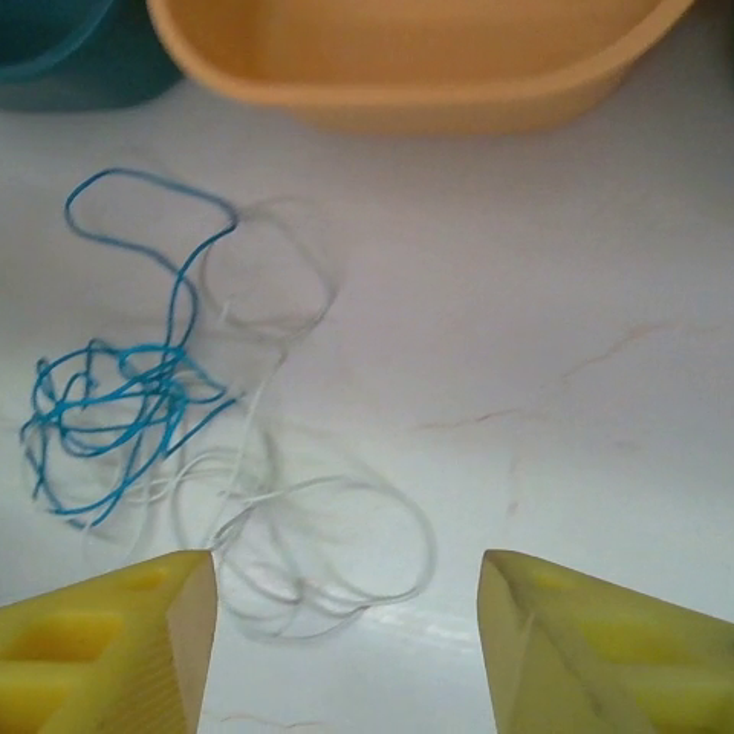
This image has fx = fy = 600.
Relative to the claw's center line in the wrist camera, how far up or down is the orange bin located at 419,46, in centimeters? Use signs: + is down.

-7.9

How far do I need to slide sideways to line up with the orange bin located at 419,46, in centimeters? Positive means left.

-2.6

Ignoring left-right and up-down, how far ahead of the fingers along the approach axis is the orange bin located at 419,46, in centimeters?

18.2

